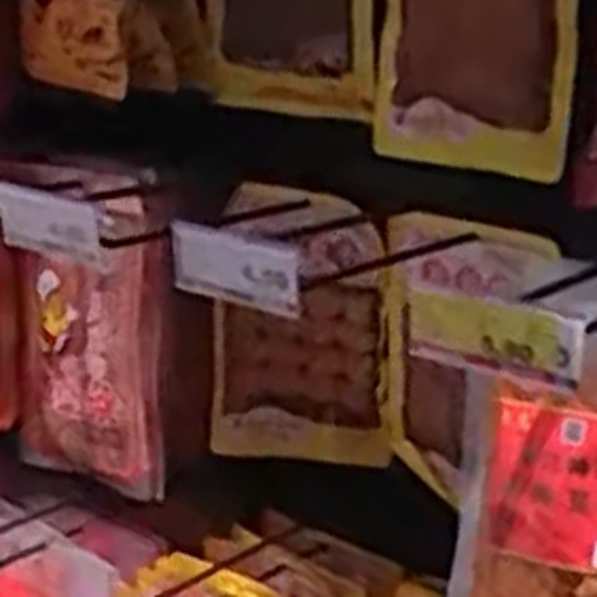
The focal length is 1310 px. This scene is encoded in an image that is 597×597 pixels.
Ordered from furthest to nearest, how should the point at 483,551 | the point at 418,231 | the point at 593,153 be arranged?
the point at 418,231 > the point at 593,153 > the point at 483,551

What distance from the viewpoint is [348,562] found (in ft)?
3.844

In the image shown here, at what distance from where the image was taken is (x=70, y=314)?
1180 mm

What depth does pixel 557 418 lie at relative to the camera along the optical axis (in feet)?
2.678

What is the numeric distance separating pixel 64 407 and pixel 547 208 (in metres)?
0.477

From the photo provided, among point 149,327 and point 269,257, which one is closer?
point 269,257

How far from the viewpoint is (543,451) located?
0.837 m

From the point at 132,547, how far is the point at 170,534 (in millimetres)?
46

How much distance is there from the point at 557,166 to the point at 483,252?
0.084 meters

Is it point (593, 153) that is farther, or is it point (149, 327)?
point (149, 327)

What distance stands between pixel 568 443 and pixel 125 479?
47.5cm

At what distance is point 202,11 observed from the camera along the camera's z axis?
1.124 meters

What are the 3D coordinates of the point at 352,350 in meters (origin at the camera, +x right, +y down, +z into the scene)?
(0.047, 0.045, 1.138)

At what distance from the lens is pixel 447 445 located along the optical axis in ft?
3.639

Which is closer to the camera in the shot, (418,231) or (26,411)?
(418,231)

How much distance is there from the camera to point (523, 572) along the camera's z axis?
84.2 centimetres

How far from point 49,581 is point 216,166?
1.326 feet

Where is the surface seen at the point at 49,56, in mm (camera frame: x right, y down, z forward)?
(-213, -207, 1145)

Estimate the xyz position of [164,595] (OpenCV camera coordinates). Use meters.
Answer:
(-0.115, 0.254, 1.105)

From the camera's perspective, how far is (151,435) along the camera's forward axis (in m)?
1.130

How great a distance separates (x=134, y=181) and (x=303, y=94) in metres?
0.160

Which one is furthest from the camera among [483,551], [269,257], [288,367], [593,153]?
[288,367]

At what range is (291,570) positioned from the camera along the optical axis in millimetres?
1175
